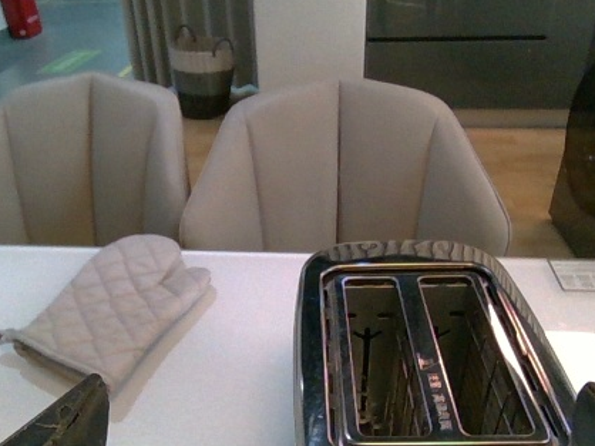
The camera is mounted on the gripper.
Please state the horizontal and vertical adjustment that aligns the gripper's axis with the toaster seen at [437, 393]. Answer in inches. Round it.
3 in to the right, 6 in down.
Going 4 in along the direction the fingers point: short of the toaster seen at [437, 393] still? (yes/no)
Yes.
